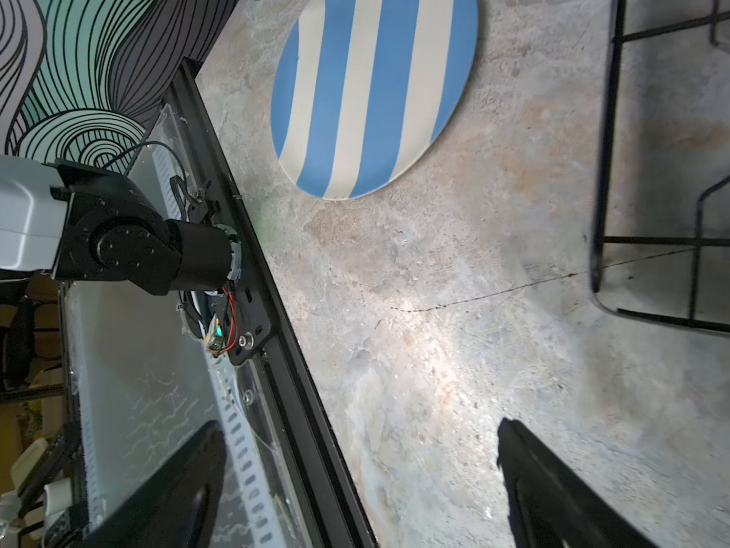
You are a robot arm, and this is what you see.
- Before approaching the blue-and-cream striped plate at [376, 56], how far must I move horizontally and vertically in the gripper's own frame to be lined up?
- 16 millimetres to the right; 101 millimetres up.
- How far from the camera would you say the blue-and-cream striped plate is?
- 272 millimetres.
